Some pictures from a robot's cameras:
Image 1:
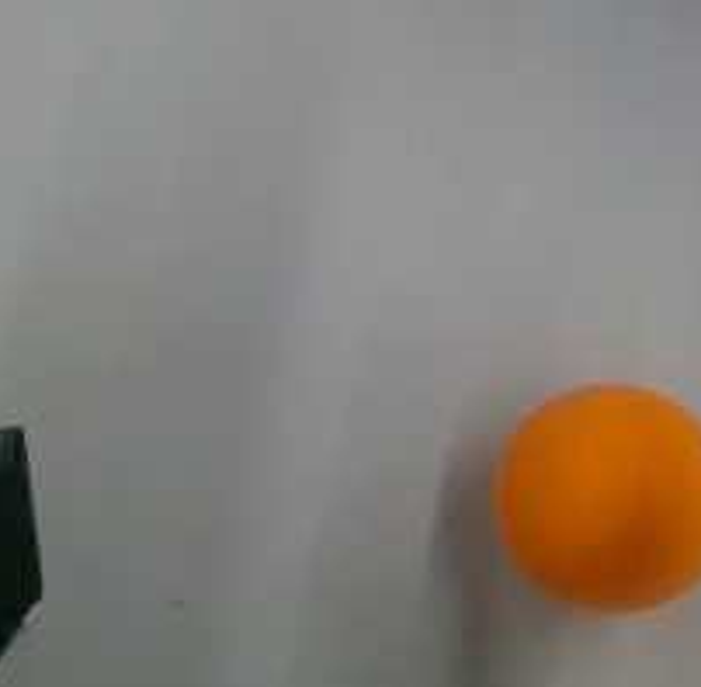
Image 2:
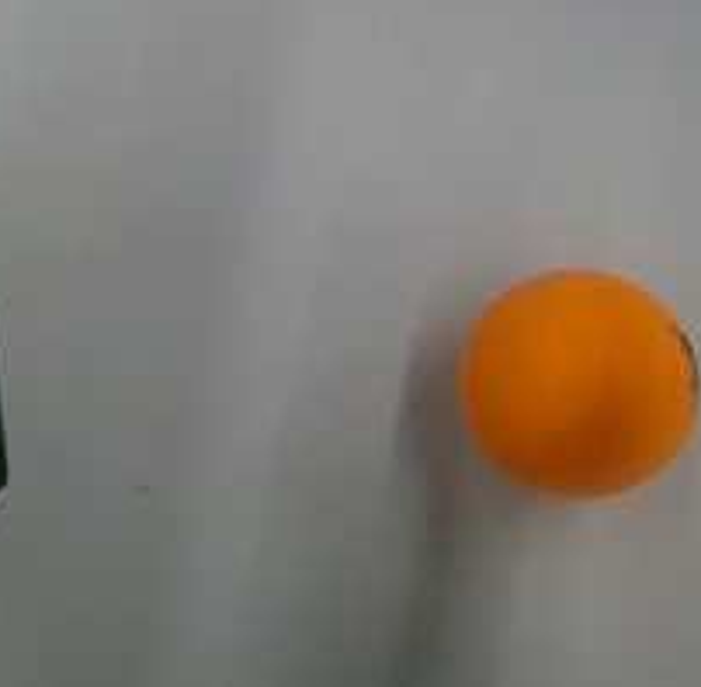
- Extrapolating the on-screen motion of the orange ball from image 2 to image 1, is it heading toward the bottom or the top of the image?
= the bottom
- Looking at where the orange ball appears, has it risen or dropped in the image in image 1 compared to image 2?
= dropped
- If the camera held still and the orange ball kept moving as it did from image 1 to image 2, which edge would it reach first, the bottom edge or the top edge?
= the top edge
